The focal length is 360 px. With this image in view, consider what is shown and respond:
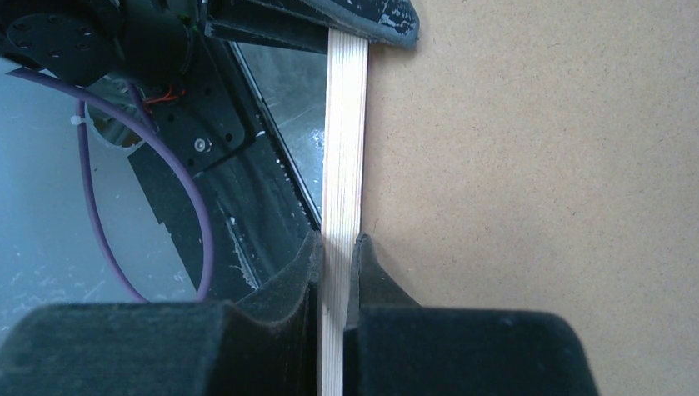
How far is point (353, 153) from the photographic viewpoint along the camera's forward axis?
0.146 meters

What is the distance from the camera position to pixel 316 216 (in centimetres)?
26.8

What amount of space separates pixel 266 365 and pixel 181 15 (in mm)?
299

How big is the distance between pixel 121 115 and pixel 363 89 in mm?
170

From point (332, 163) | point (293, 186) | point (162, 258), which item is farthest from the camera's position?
point (162, 258)

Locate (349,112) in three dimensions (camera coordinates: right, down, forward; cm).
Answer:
(0.0, -3.4, 14.6)

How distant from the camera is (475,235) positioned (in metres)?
0.156

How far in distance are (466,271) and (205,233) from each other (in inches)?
6.73

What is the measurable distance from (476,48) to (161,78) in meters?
0.226

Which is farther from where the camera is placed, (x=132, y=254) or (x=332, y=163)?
(x=132, y=254)

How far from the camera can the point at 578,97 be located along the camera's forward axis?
14.7 cm

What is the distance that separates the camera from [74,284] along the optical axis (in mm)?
344

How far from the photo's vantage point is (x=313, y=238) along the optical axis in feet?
0.431

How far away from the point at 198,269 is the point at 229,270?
31 millimetres

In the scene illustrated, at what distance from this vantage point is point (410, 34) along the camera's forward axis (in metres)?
0.140

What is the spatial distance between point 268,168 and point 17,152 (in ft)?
0.904

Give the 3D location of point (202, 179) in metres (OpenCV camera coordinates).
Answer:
(-0.118, -0.015, 0.292)

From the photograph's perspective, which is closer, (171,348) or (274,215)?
(171,348)

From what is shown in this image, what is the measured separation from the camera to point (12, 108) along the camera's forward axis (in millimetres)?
353

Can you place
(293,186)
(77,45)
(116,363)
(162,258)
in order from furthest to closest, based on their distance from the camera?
(162,258), (293,186), (77,45), (116,363)

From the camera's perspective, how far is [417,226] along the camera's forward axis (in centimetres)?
15.8

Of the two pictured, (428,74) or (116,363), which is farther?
(428,74)

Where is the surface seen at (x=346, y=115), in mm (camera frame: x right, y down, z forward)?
(-1, -33, 146)
